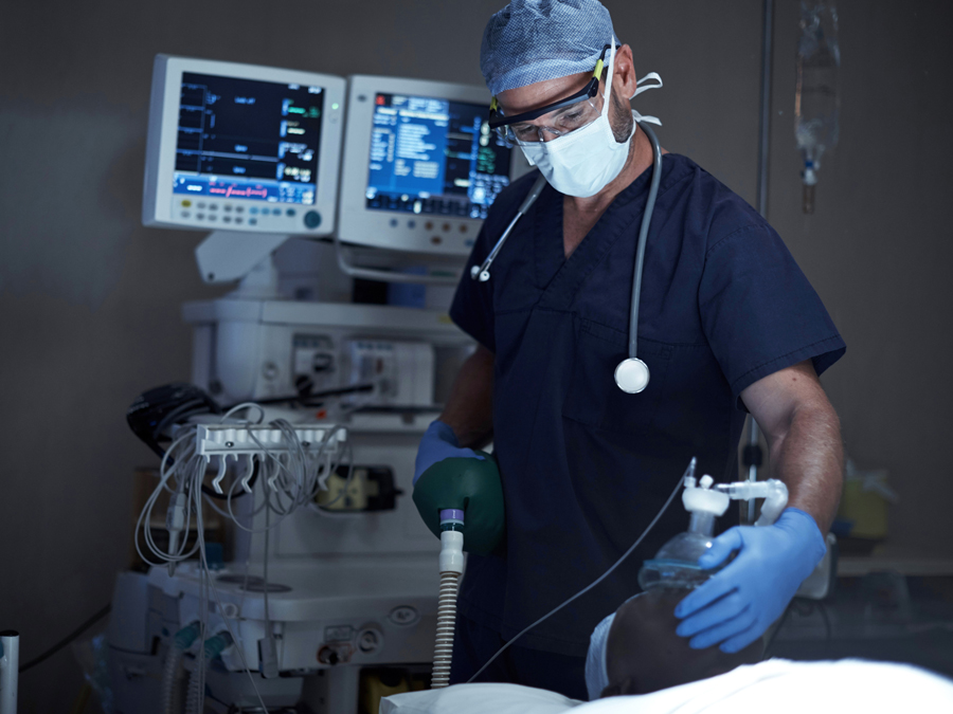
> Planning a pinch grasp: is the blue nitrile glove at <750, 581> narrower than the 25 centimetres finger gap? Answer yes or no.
yes
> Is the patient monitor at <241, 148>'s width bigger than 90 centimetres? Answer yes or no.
no
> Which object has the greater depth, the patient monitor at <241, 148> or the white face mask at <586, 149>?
the patient monitor
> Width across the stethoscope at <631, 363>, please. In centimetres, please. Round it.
21 centimetres
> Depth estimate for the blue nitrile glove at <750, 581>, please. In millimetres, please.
1364 millimetres
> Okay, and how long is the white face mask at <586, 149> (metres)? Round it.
0.21 metres
